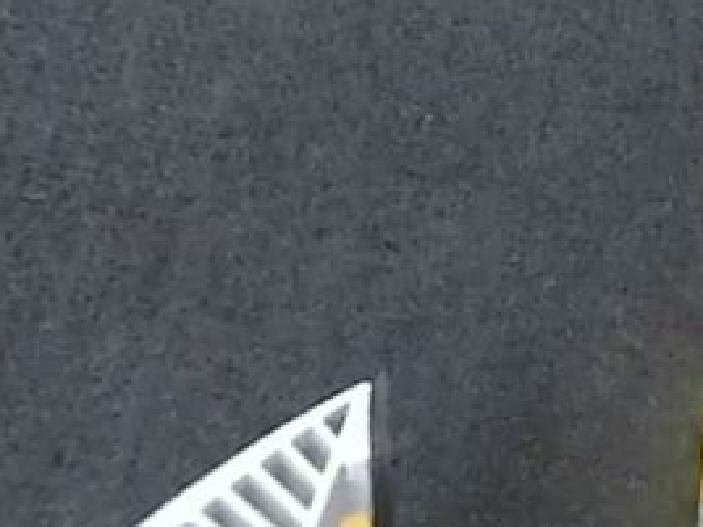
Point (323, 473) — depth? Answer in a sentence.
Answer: It's 4.6 in away.
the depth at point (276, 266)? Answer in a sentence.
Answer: Point (276, 266) sits about 6.9 in away.
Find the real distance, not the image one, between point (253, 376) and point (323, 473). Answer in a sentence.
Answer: The distance is about 2.1 in.
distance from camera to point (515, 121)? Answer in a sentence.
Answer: Point (515, 121) sits about 7.3 in away.
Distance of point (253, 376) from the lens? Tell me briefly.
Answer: 6.7 in or so.
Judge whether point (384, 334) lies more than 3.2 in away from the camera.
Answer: yes
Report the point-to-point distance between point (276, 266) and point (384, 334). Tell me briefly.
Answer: Around 0.7 in.
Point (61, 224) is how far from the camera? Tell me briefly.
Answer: Maybe 6.8 in.
